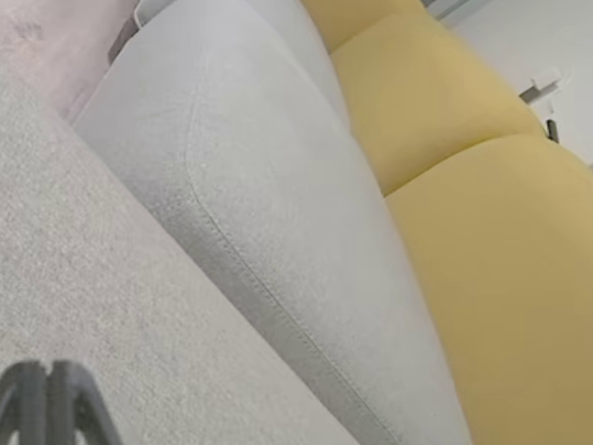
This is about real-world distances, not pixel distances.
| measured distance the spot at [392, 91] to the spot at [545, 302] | 107.7 cm |
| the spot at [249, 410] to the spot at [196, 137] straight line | 43.6 cm |
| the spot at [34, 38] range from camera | 147.6 cm |
